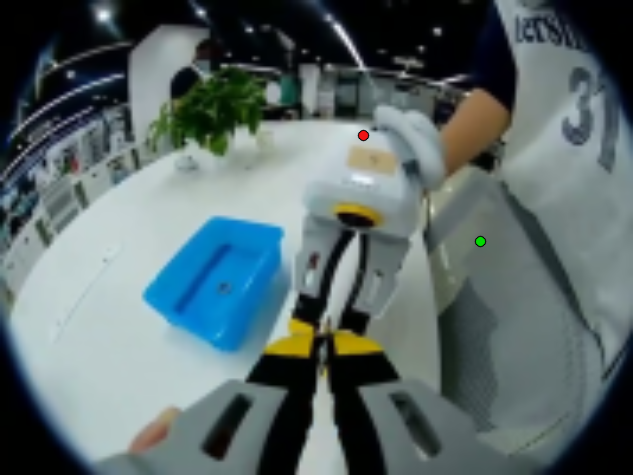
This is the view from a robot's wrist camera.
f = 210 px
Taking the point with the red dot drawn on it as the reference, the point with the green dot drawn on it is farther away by 14.2 cm.
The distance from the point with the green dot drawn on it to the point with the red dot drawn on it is 26.8 cm.
